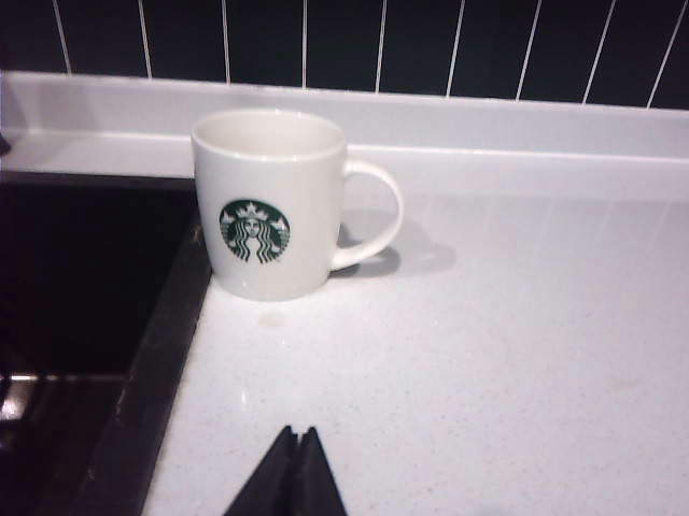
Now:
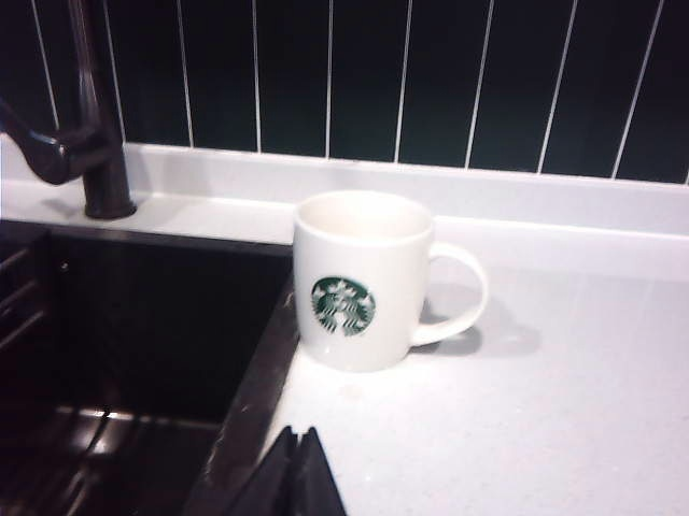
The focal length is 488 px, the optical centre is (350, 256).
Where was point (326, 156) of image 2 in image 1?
[227, 81]
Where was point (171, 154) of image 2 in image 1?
[46, 82]
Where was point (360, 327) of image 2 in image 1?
[275, 252]
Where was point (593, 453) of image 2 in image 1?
[507, 353]
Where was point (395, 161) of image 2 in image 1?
[303, 86]
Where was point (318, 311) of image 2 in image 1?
[228, 238]
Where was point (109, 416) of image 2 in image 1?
[10, 380]
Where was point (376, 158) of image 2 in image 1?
[282, 83]
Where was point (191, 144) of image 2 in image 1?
[68, 71]
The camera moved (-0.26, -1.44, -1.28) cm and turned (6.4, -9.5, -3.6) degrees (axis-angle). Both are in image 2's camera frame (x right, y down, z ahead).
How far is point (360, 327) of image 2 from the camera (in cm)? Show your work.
In image 1: (275, 252)
Lens distortion: small
Without the rotation = (275, 252) rotated by (-6.4, 9.5, 3.6) degrees = (355, 304)
Shift in y = 304 - 327 = -23 px
Pixels from centre = 304 - 256 = 48 px
Depth = (focal length × move down - pixels from centre × move ahead) / shift = (488 × (-1.44) - 48 × (-1.28)) / (-23) = (-702.72 - (-61.44)) / (-23) = -641.28 / (-23) = 27.9 cm
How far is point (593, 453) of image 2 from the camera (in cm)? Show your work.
In image 1: (507, 353)
Lens distortion: small
Without the rotation = (507, 353) rotated by (-6.4, 9.5, 3.6) degrees = (600, 434)
Shift in y = 434 - 453 = -19 px
Pixels from centre = 434 - 256 = 178 px
Depth = (focal length × move down - pixels from centre × move ahead) / shift = (488 × (-1.44) - 178 × (-1.28)) / (-19) = (-702.72 - (-227.84)) / (-19) = -474.88 / (-19) = 25.0 cm
